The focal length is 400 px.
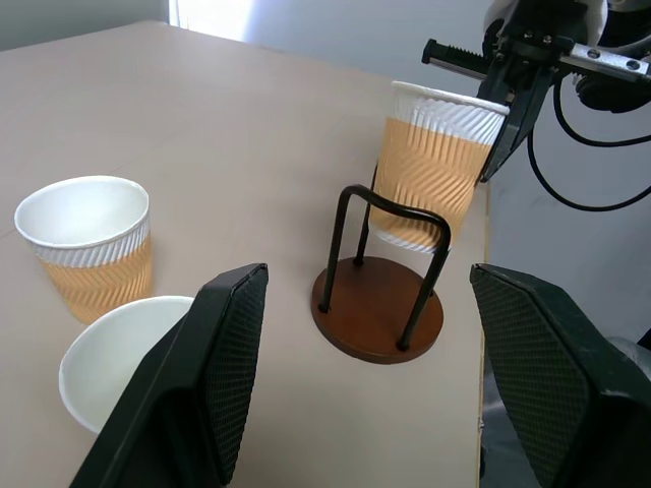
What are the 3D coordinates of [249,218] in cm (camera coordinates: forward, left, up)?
(39.2, 7.4, 2.8)

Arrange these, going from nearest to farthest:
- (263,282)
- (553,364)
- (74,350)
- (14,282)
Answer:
(553,364) < (263,282) < (74,350) < (14,282)

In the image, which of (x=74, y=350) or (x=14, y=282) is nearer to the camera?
(x=74, y=350)

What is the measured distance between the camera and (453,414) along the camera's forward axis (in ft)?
0.865

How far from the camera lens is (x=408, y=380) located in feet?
0.909

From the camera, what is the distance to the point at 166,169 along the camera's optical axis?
1.446ft

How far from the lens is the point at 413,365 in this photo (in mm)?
287

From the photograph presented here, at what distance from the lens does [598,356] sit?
6.2 cm

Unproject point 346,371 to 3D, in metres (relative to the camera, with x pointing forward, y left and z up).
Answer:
(0.277, -0.014, -0.086)

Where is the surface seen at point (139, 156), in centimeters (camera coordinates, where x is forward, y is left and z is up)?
(45.6, 21.3, 10.5)

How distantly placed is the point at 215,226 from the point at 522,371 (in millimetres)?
332

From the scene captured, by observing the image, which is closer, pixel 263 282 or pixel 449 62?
pixel 263 282

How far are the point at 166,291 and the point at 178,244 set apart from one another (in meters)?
0.055

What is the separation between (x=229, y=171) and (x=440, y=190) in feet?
0.956

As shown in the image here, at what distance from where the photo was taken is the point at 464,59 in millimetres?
258

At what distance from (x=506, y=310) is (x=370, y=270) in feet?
0.828

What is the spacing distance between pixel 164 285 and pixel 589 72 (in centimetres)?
31.4

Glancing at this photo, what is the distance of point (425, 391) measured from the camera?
0.273 meters

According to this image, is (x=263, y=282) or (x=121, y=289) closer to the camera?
(x=263, y=282)

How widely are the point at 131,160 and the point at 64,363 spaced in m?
0.306

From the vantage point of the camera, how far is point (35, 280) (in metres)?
0.297

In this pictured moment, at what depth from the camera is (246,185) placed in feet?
1.429

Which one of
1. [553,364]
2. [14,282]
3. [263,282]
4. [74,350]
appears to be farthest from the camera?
[14,282]
